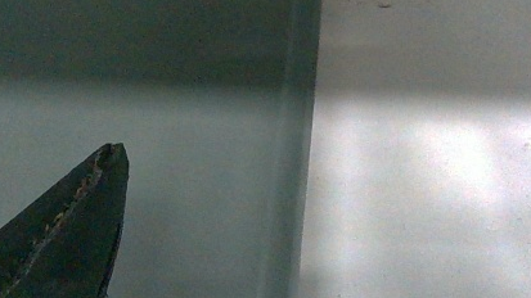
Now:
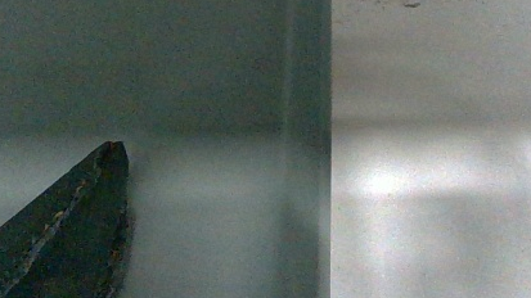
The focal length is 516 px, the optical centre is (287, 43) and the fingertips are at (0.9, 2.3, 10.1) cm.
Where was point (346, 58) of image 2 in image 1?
[331, 44]
